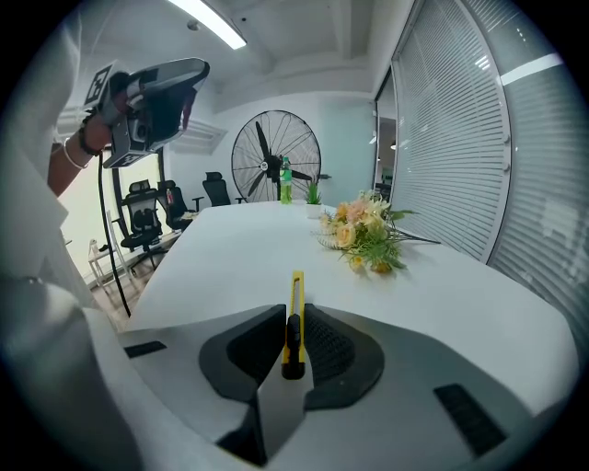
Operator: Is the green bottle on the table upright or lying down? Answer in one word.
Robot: Upright
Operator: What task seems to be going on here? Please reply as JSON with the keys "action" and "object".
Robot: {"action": "holding with a gripper", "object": "yellow utility knife"}
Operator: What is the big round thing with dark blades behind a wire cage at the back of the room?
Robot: It is a large fan.
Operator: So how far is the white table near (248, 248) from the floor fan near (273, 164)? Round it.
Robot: approx 90cm
